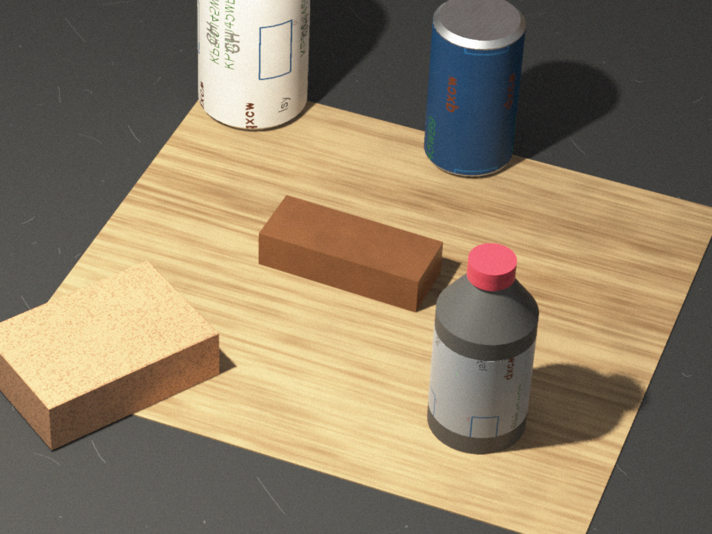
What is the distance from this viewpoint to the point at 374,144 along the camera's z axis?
5.639ft

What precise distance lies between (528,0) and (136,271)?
1.601ft

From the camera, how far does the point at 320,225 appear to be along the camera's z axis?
1.603 meters

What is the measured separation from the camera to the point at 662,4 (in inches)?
73.83

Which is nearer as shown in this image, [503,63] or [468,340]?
[468,340]

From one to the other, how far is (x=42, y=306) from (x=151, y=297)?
0.235ft

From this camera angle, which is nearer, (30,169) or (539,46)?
(30,169)

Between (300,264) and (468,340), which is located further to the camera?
(300,264)

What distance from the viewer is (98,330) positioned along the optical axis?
4.916 ft

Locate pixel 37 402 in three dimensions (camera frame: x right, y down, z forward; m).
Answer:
(-0.201, 0.085, 1.455)

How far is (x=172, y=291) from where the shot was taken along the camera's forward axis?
5.018ft

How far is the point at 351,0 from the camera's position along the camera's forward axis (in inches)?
73.36

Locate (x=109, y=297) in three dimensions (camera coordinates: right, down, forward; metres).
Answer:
(-0.162, 0.020, 1.523)

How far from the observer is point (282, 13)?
165.8 centimetres

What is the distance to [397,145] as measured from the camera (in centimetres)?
171.9

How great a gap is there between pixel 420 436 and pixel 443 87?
286 mm

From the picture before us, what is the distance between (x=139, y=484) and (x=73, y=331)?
116 millimetres
